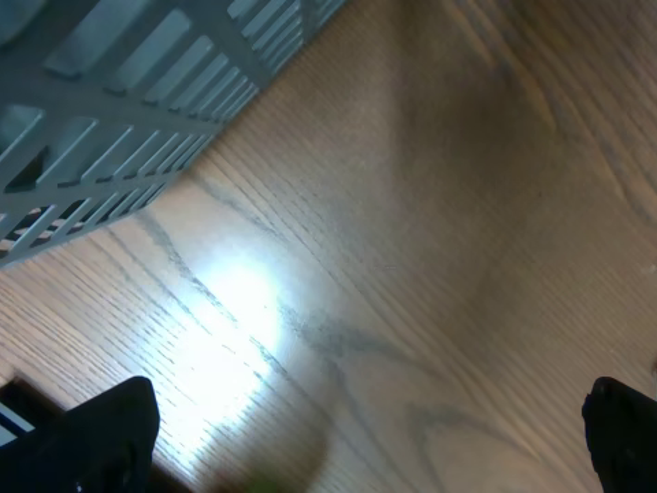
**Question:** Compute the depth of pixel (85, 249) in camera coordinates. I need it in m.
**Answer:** About 0.314 m.

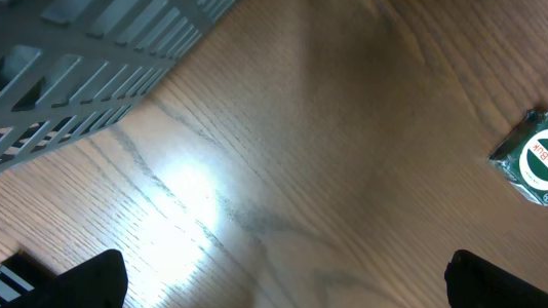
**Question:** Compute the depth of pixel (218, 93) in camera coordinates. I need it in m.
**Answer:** About 0.301 m.

